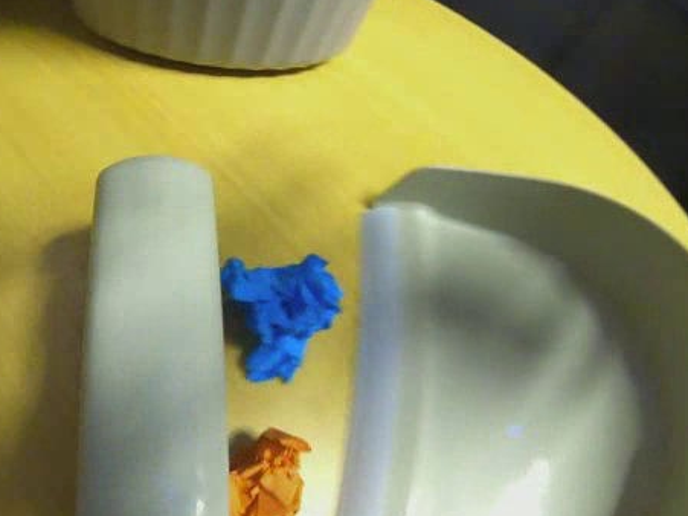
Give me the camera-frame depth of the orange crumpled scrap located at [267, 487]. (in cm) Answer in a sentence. From the lens, the orange crumpled scrap located at [267, 487] is about 13.9 cm away.
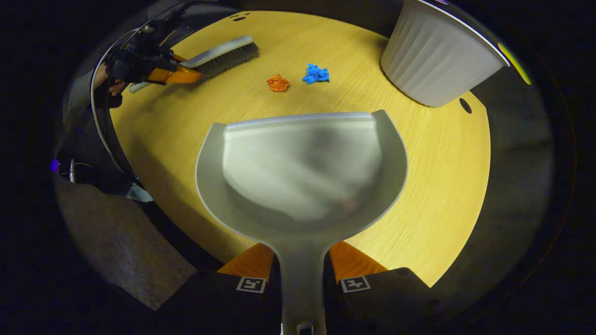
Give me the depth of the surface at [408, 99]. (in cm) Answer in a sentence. From the lens, the surface at [408, 99] is about 26.9 cm away.
